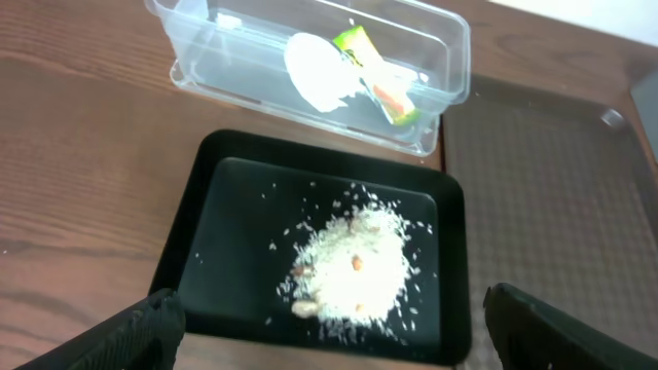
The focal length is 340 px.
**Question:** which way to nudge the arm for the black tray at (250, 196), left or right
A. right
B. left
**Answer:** B

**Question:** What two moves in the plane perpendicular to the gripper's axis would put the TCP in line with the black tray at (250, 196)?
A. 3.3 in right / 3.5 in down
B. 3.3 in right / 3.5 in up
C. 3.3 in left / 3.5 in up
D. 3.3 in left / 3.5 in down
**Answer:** D

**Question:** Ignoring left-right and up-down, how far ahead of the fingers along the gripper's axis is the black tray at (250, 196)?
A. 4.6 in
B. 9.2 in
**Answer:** B

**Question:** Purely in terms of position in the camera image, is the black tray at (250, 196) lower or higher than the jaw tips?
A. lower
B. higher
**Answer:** B

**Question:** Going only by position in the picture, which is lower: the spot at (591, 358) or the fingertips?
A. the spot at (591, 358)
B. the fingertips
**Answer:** A

